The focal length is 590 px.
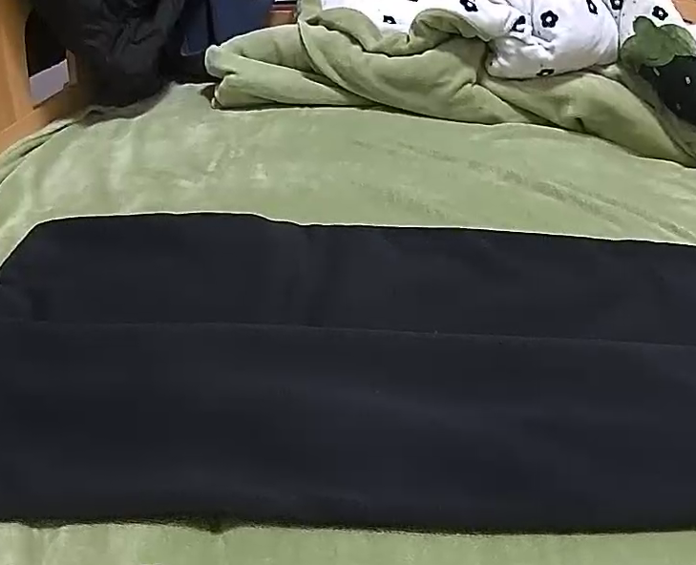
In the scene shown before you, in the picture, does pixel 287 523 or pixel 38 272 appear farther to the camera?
pixel 38 272

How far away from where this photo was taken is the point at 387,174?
64.7 cm

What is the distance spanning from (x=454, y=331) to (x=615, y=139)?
1.808ft

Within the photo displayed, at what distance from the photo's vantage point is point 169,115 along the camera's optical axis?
84.3 cm

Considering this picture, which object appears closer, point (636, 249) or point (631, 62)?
point (636, 249)

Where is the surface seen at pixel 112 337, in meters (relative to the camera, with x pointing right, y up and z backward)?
(-0.154, -0.030, -0.363)

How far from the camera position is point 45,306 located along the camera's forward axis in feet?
1.377

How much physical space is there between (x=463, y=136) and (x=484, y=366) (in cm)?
48.8

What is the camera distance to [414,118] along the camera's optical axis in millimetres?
812

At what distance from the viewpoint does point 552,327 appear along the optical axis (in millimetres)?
411

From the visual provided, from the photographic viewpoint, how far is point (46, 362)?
13.57 inches

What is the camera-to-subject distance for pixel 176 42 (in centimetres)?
92.4

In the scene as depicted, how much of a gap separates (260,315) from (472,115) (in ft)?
1.750

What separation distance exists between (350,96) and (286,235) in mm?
421

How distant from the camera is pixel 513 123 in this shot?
32.02 inches

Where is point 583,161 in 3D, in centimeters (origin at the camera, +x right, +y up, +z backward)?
(29.9, 16.9, -71.9)

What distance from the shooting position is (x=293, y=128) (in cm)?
77.3

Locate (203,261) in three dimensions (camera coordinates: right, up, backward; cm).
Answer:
(-11.4, 1.9, -45.9)

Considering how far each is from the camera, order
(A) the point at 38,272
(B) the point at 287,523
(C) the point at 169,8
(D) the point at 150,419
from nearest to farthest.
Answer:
(B) the point at 287,523, (D) the point at 150,419, (A) the point at 38,272, (C) the point at 169,8

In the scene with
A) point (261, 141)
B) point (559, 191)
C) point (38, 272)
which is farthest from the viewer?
point (261, 141)

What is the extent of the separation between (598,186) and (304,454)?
517mm

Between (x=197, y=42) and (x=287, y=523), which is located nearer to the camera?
(x=287, y=523)

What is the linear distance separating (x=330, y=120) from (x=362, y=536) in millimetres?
635
